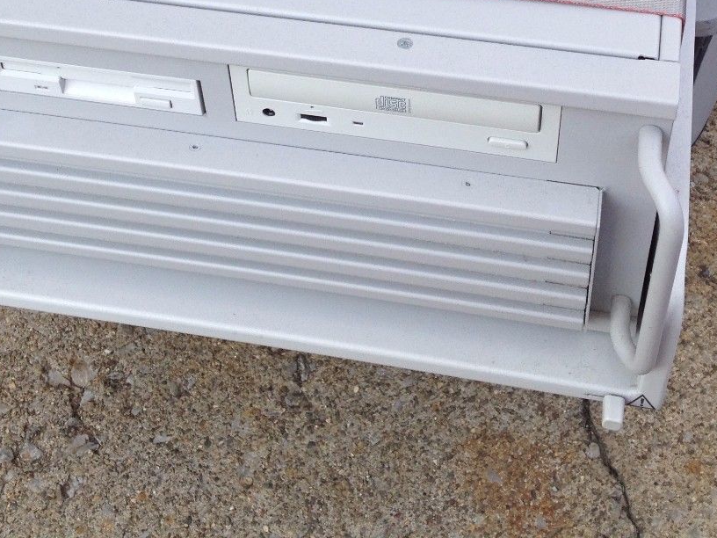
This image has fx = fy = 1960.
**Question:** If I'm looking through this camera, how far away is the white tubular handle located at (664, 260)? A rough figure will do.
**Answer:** 910 mm

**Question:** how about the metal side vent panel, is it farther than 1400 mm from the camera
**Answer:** No

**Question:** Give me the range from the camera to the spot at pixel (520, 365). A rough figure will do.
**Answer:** 1010 mm

